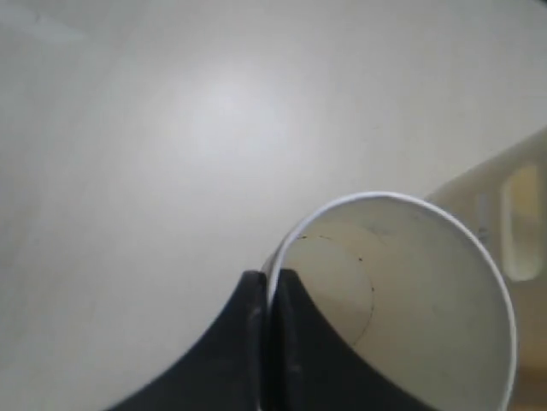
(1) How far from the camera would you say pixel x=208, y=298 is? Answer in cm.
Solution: About 28.9 centimeters
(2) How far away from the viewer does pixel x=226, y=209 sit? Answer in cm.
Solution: About 31.5 centimeters
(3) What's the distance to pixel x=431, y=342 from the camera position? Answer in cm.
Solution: About 14.8 centimeters
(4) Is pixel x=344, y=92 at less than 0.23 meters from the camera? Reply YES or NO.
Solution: NO
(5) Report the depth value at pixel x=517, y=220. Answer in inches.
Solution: About 11.2 inches
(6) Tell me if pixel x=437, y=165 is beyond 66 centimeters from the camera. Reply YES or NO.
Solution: NO
